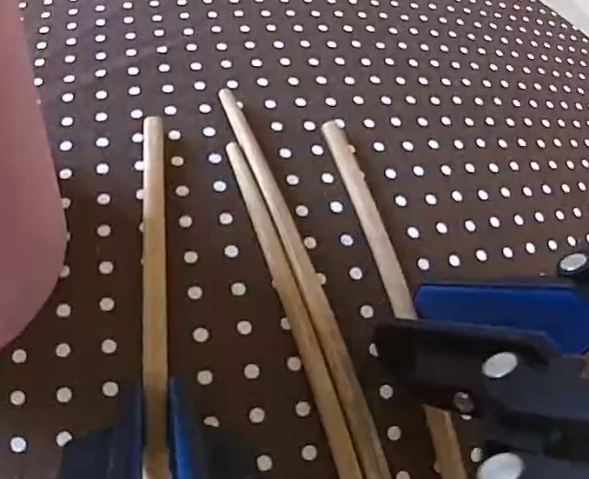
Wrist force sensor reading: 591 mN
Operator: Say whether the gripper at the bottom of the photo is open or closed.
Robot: The gripper is open, with its two fingers apart.
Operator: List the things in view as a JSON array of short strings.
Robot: ["wooden sticks", "dark brown surface with white dots", "pink object", "black and blue gripper fingers"]
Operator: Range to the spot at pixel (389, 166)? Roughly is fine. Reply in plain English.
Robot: 7 in, roughly.
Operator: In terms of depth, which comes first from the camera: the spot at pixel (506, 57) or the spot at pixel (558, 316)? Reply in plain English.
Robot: The closer one is the spot at pixel (558, 316).
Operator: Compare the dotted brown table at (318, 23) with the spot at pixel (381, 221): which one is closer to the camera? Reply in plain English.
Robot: I'd say the spot at pixel (381, 221).
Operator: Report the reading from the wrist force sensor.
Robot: 591 mN
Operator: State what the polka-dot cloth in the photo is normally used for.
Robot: Covering a table
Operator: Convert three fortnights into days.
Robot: 42 days
